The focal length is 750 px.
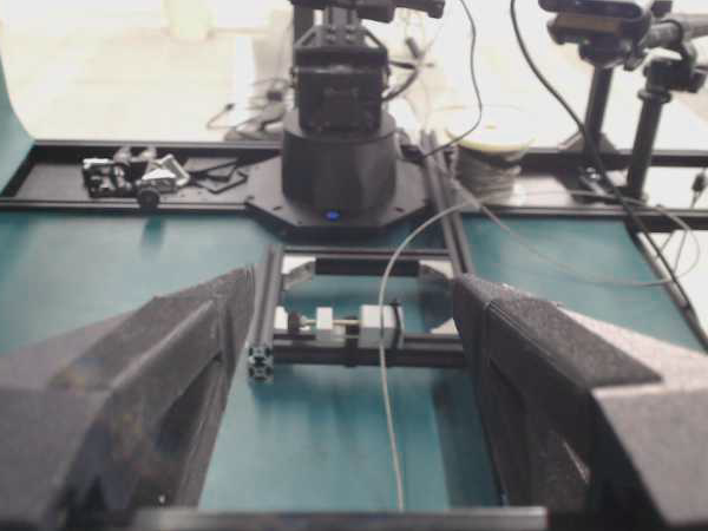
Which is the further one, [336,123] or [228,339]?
[336,123]

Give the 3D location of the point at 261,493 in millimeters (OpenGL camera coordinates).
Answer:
(-59, -145, -477)

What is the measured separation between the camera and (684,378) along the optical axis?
3.83 inches

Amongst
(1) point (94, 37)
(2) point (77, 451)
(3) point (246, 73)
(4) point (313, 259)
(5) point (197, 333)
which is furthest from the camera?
(1) point (94, 37)

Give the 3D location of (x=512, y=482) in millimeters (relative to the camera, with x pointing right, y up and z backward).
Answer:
(27, -37, -129)

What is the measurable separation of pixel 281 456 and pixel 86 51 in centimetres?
274.5

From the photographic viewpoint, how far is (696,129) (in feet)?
3.441

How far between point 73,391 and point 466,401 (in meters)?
0.489

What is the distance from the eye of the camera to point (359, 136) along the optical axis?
0.733 metres

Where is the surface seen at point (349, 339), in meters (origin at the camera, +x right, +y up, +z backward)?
(-0.003, -0.054, -0.555)

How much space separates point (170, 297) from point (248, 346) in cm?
45.7

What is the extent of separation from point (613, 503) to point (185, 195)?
30.33 inches

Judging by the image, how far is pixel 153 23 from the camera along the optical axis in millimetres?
3340

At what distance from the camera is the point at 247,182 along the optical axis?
33.61 inches

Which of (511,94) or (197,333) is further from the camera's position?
(511,94)

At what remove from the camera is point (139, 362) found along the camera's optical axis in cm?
10.2

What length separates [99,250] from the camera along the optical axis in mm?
722

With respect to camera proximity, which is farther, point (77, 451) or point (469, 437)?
point (469, 437)

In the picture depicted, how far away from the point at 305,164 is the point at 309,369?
0.796 ft

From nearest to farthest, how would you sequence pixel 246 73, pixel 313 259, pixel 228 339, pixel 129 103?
pixel 228 339 → pixel 313 259 → pixel 129 103 → pixel 246 73

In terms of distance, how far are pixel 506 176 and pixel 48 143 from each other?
1.787ft

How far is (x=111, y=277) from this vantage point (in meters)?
0.683

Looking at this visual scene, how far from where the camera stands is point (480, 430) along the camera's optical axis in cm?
53.5
